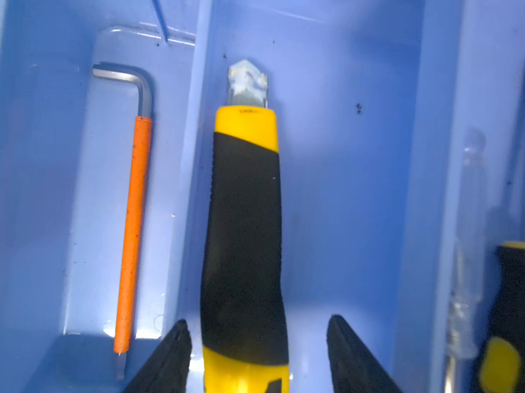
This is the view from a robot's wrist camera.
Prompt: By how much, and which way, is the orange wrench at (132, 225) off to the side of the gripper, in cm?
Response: Left: 8.4 cm

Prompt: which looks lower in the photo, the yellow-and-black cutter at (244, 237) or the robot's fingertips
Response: The robot's fingertips

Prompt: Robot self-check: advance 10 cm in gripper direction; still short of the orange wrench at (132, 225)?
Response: No

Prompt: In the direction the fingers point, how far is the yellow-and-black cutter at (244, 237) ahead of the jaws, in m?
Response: Roughly 0.024 m

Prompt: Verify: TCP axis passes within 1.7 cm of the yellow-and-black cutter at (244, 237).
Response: No

